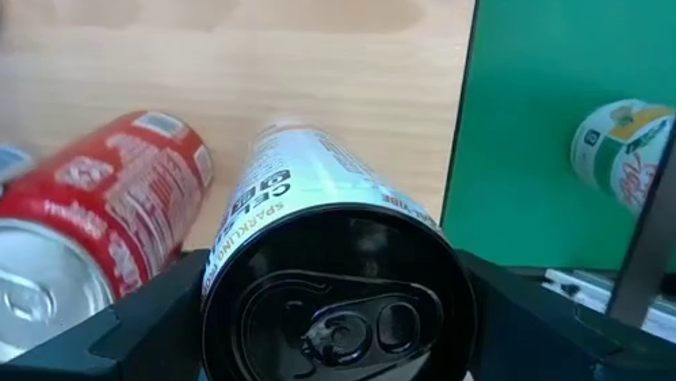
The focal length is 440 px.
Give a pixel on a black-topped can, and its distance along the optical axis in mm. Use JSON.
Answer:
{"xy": [328, 301], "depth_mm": 80}

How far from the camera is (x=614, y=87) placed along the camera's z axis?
0.27 meters

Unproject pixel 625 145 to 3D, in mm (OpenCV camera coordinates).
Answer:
(142, -22, 231)

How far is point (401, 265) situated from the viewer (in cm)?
8.4

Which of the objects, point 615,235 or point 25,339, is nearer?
point 25,339

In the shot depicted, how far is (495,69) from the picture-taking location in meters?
0.26

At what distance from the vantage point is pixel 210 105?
217 millimetres

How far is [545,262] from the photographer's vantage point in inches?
12.31

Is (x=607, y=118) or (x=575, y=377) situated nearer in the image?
(x=575, y=377)

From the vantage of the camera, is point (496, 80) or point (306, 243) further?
point (496, 80)

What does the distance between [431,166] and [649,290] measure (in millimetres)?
131

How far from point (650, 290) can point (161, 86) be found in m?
0.21

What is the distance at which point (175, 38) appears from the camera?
0.20m

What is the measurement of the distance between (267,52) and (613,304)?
16.8 cm

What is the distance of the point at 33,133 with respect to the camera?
218mm

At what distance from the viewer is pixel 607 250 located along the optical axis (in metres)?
0.31

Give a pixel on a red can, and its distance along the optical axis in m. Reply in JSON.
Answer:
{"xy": [71, 233], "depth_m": 0.118}

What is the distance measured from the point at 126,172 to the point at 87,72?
0.09 meters

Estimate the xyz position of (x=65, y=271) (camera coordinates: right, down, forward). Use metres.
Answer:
(-0.079, 0.023, 0.120)
